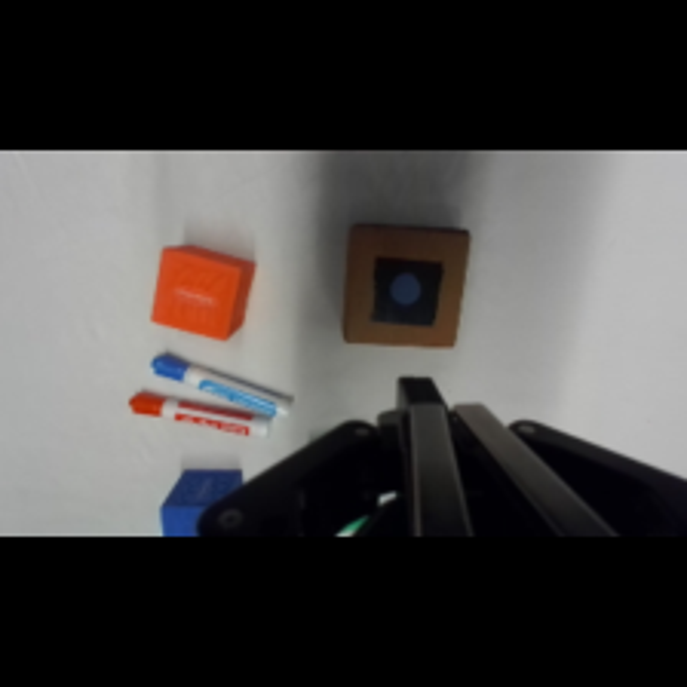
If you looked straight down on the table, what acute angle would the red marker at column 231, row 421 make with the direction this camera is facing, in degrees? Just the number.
73

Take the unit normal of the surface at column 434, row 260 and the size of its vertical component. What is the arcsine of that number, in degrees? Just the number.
89

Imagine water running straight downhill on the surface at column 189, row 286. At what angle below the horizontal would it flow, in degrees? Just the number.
1

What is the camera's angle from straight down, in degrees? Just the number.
14

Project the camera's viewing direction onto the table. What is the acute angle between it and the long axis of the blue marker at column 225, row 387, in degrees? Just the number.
63

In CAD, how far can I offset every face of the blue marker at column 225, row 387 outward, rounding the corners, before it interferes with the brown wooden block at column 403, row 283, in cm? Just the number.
8.1

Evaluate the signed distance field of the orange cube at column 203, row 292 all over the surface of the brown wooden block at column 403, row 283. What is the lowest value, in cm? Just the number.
6.9

